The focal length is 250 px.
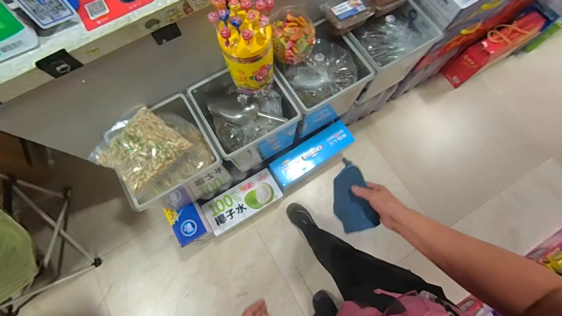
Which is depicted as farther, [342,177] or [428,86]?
[428,86]

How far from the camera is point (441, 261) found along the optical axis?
0.421 meters

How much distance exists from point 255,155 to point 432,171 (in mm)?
1119

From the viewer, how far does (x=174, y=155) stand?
30.86 inches

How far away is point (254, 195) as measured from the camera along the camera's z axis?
121.5 cm

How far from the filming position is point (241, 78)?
0.744 meters

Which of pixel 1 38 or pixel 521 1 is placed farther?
pixel 521 1

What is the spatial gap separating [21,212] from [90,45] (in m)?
1.333

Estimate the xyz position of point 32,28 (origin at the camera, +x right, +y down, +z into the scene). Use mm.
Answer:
(-524, -274, 533)

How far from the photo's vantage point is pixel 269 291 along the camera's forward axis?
1.298 m

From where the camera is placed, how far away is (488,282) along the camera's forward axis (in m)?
0.356

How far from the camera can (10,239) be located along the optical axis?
1100 millimetres

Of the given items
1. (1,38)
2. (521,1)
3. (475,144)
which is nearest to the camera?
(1,38)

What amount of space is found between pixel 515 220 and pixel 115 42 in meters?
2.047

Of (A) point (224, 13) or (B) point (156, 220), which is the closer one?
(A) point (224, 13)

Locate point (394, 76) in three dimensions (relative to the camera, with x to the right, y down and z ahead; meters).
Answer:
(0.530, -0.383, 1.180)

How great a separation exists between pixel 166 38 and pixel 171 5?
10.0cm

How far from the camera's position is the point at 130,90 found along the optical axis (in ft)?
2.855

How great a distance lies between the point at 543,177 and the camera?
1429 millimetres

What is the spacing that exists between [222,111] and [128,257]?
1015 mm

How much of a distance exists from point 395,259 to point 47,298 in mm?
1721

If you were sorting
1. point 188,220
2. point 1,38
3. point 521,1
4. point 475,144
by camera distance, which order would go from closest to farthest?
1. point 1,38
2. point 188,220
3. point 521,1
4. point 475,144

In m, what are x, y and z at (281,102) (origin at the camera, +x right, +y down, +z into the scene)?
(0.002, -0.200, 0.904)
